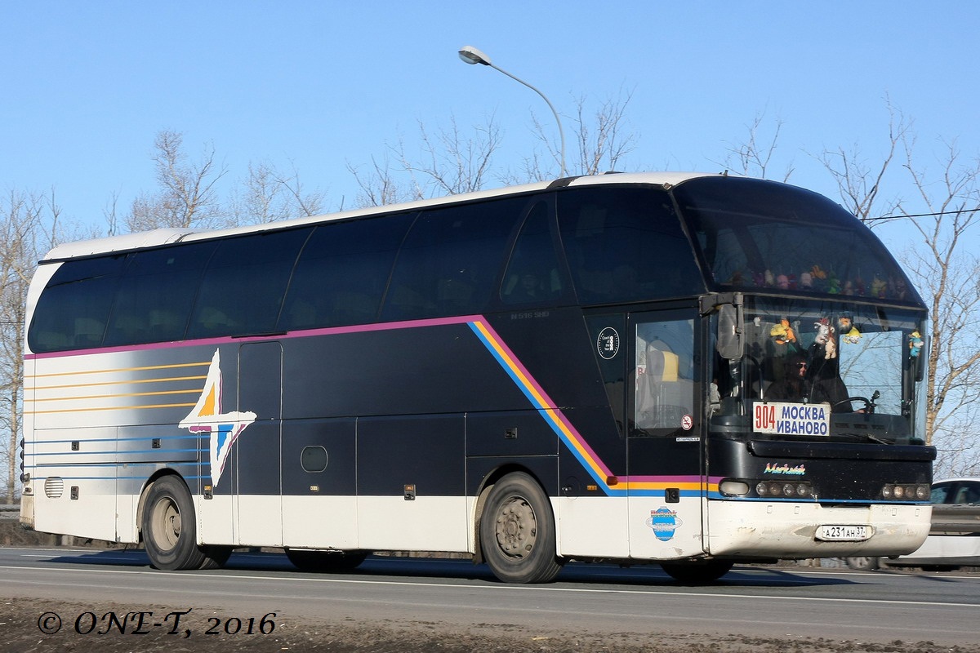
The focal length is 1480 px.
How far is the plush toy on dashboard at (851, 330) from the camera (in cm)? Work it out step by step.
Edges: (847, 316), (847, 344)
Physical span ~ 28.1 cm
Span in pixels = 344 - 316 = 28 px
Distance from the camera = focal length * physical span / span in pixels = 1480 * 28.1 / 28 = 1485.3 cm
